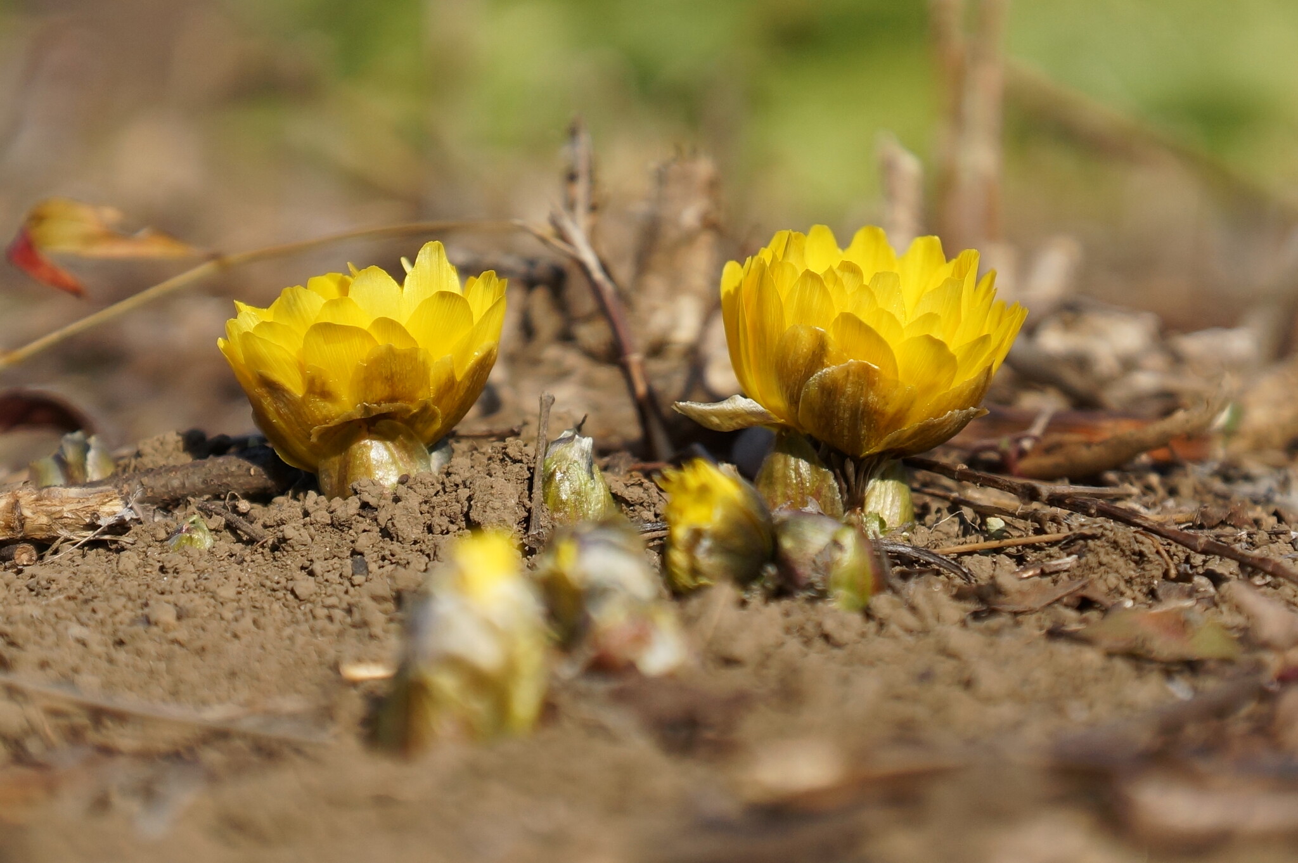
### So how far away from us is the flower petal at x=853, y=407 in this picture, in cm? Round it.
20 cm.

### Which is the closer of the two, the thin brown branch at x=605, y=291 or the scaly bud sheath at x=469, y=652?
The scaly bud sheath.

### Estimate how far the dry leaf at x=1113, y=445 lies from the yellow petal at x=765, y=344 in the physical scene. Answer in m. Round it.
0.07 m.

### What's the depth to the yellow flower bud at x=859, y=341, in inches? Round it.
8 in.

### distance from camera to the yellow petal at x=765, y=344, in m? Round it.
0.20 m.

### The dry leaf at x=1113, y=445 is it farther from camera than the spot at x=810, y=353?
Yes.

